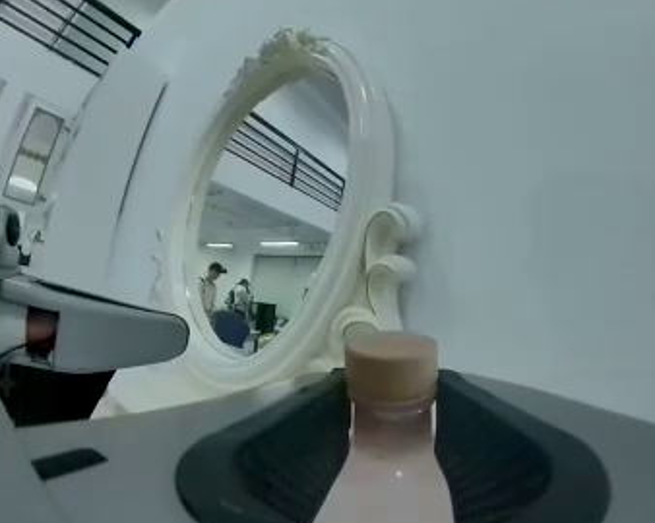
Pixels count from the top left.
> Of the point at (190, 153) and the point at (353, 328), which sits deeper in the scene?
The point at (190, 153).
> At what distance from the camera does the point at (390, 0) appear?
44.1 centimetres.
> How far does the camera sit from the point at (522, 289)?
26.5 centimetres.
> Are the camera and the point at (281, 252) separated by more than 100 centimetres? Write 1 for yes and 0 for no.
0
